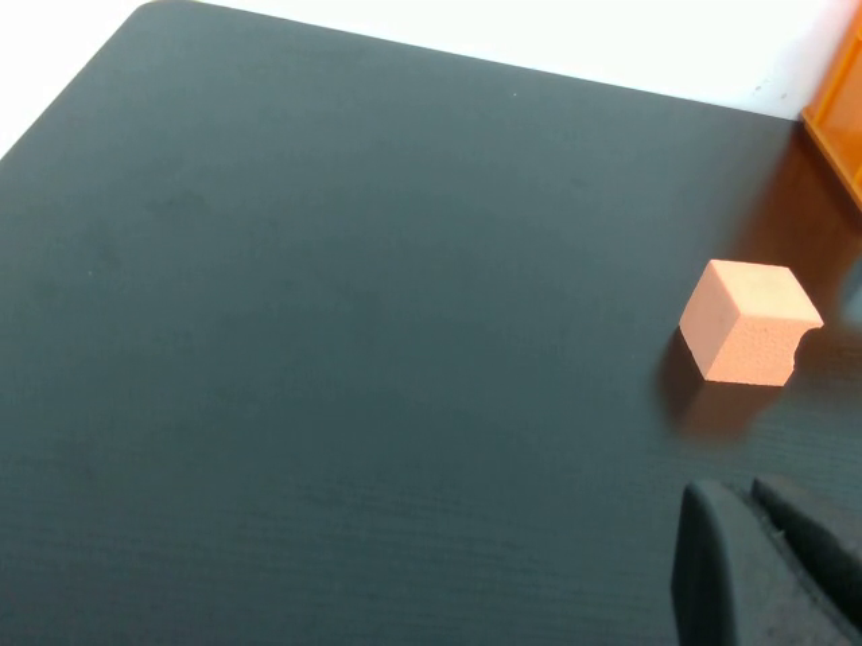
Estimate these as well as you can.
Q: Is the orange cube's width bigger than 8 cm? (yes/no)
A: no
Q: What's the depth to the orange cube? Round it. Answer in a sentence.
A: The orange cube sits about 32 cm away.
